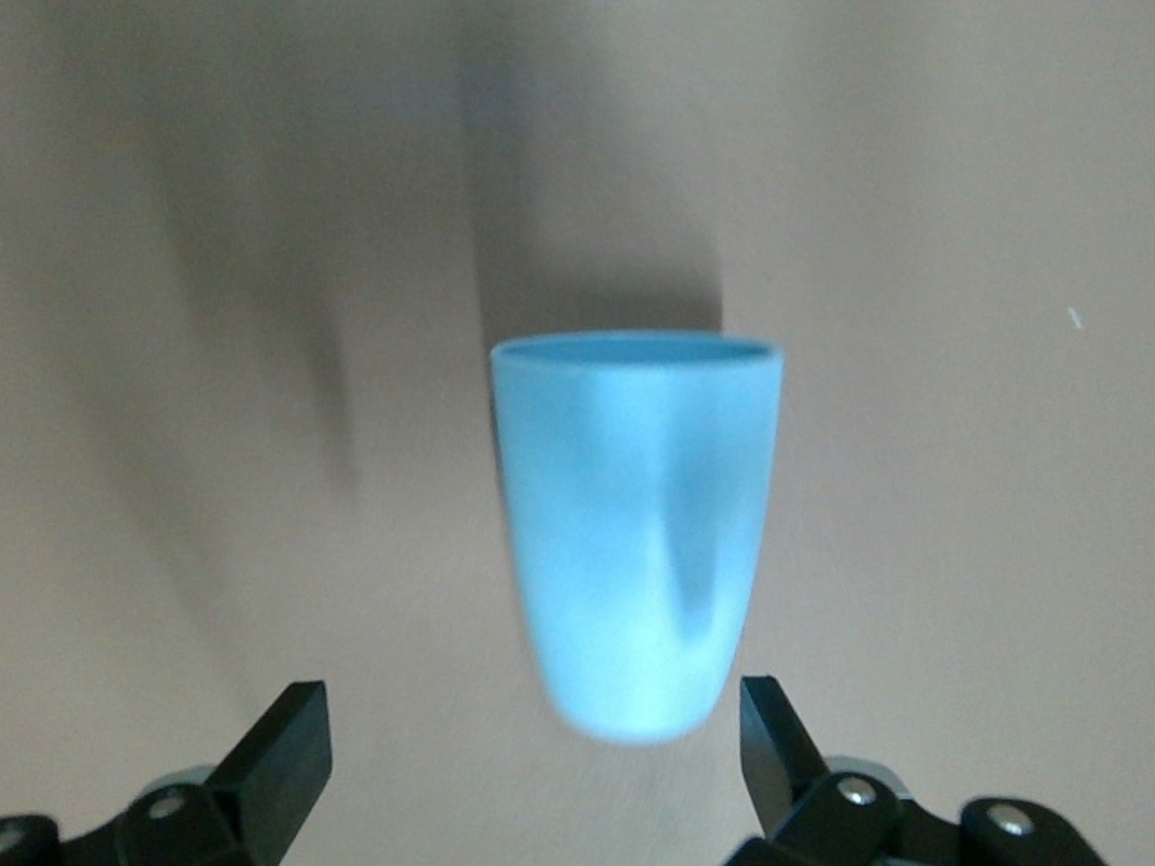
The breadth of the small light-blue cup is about 74 millimetres.
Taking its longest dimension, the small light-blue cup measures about 121 millimetres.
